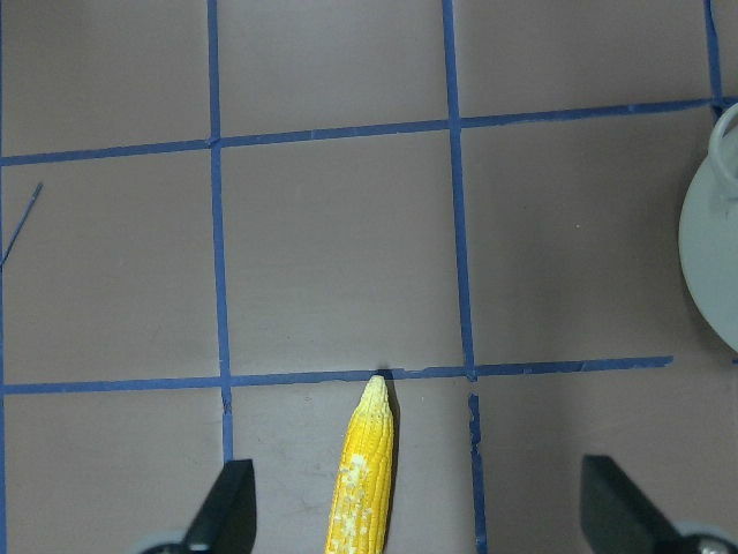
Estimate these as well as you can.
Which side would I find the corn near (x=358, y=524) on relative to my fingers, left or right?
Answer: Pretty sure it's left.
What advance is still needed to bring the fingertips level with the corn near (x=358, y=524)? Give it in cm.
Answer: About 28.9 cm.
